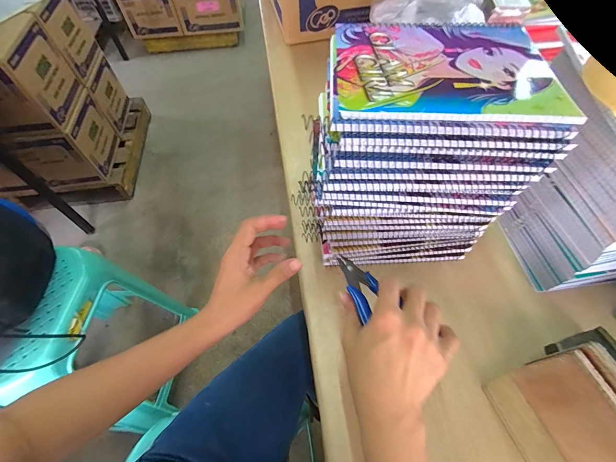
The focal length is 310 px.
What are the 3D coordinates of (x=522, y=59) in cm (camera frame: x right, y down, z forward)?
(20.3, -16.3, 29.8)

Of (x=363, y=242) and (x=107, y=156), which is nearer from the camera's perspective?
(x=363, y=242)

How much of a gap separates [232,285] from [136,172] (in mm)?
1752

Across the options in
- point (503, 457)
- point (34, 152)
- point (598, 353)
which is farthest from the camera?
point (34, 152)

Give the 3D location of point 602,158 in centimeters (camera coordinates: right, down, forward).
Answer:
(29.5, -7.2, 31.4)

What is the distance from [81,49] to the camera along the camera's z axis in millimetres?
1575

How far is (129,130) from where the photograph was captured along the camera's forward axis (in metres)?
1.924

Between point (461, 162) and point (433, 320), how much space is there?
0.472 ft

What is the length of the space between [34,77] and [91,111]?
338 mm

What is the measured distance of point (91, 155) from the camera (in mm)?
1540

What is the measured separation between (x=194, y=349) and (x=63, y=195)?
1885 millimetres

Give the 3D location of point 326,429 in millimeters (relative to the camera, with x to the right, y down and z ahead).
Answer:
(20, 214, 339)

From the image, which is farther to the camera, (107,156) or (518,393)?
(107,156)

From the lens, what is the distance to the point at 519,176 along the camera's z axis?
11.36 inches

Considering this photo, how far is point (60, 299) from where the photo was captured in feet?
2.320

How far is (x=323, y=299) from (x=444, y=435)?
194 mm

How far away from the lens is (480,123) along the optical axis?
250 millimetres

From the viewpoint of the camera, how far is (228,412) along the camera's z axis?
50.3 centimetres

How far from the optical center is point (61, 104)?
1.374m

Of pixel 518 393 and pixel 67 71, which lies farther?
pixel 67 71

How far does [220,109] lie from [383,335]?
2334 millimetres

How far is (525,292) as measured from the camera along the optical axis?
407mm

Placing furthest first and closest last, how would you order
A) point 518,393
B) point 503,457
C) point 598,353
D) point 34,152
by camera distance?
point 34,152, point 518,393, point 503,457, point 598,353
